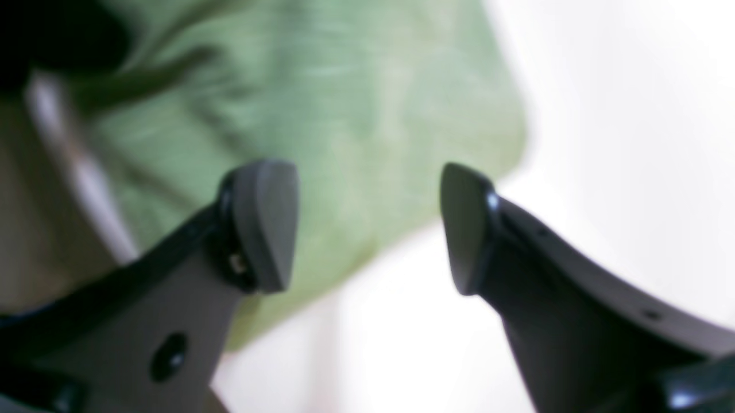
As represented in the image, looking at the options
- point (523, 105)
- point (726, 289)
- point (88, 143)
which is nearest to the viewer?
point (88, 143)

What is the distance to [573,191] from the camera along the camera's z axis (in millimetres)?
234

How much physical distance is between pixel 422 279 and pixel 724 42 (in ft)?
1.07

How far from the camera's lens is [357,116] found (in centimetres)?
17.3

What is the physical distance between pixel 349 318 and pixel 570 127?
0.21 m

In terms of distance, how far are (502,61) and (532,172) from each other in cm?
7.9

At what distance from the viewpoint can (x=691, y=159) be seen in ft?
0.86

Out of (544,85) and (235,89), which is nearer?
(235,89)

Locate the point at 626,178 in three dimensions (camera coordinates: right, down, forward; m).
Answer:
(0.203, -0.023, 0.246)

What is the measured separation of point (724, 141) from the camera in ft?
0.88

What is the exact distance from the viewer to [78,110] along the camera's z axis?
148mm

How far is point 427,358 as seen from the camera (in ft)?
0.71

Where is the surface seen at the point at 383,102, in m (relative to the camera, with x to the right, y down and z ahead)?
(0.009, -0.059, 0.176)

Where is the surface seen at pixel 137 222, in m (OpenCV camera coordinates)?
(-0.115, 0.008, 0.156)

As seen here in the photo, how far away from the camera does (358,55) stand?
171 mm

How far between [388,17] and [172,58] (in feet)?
0.37

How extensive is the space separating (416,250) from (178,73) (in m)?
0.16

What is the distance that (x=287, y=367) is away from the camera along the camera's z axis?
0.20 m

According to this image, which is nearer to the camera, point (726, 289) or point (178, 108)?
point (178, 108)

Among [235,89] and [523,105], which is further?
[523,105]

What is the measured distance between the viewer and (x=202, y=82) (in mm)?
154

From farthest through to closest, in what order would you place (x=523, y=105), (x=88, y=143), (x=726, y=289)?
1. (x=726, y=289)
2. (x=523, y=105)
3. (x=88, y=143)

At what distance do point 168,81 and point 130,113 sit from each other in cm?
2.4
